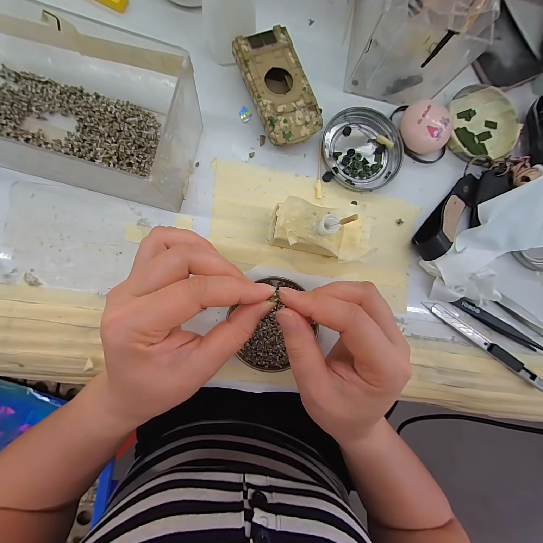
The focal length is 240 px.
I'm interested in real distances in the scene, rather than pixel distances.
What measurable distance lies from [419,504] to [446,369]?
0.451 feet

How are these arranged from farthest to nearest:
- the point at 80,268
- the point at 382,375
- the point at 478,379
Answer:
1. the point at 478,379
2. the point at 80,268
3. the point at 382,375

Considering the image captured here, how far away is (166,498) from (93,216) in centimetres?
22.7

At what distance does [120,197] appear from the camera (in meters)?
0.21

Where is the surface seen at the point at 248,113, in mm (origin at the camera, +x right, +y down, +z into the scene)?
(-21, -148, 228)

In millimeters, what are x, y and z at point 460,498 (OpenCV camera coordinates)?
(1070, 1288, 1369)

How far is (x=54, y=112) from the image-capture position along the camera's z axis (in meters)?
0.21

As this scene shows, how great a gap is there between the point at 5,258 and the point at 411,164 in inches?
14.71

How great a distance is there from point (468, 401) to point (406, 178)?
22.7 cm

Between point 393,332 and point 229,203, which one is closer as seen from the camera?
point 393,332

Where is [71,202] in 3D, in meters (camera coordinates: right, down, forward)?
(-0.170, -0.059, 0.206)

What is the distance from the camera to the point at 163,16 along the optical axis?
0.22 m

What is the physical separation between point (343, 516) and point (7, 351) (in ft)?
0.97

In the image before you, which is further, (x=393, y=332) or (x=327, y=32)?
(x=327, y=32)

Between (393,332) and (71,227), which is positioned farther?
(71,227)

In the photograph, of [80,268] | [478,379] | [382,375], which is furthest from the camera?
[478,379]

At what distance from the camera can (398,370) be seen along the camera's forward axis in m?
0.13

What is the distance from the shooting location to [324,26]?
243mm

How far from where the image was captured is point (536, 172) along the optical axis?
22.4 cm

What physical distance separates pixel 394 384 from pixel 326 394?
0.04 m

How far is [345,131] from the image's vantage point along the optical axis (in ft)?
0.78

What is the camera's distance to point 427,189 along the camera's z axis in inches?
9.67

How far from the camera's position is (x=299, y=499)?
19.6cm
